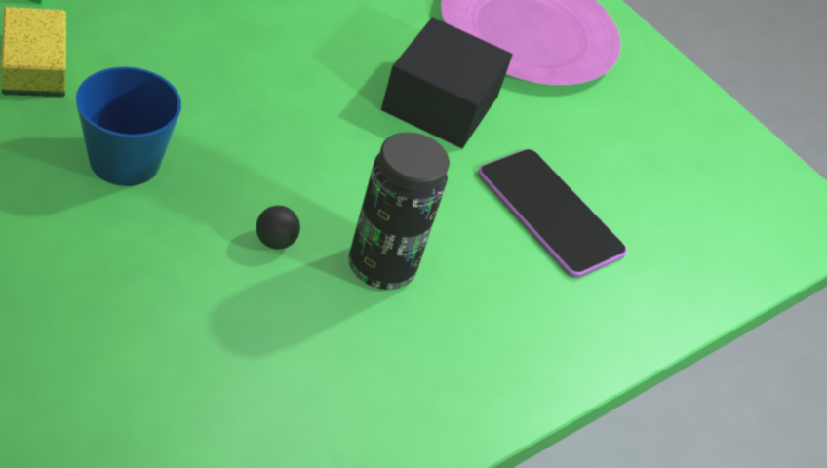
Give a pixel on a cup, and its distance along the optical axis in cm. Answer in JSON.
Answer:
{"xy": [128, 113], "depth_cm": 117.9}

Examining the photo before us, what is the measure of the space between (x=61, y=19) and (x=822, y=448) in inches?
51.75

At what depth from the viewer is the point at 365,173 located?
123.6 cm

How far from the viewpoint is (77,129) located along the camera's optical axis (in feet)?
3.911

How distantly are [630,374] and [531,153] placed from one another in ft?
0.899

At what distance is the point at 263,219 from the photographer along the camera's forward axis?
3.677ft

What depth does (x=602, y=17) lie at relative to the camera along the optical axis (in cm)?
147.7

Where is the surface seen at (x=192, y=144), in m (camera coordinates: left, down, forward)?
(0.212, -0.085, 1.211)

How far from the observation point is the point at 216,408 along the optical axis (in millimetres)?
1017

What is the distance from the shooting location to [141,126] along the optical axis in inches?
46.70

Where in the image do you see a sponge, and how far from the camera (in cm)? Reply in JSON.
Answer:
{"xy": [33, 52], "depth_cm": 119.6}

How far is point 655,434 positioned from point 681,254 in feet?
2.292

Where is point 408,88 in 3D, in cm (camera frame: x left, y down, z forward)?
(0.5, -14.6, 126.9)

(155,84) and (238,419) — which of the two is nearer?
(238,419)

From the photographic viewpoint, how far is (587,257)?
121.2 centimetres

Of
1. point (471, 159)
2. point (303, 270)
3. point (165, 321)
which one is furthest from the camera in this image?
point (471, 159)

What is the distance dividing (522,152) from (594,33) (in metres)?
0.241

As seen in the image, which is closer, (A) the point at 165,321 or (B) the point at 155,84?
(A) the point at 165,321

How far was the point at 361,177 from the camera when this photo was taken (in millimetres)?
1230
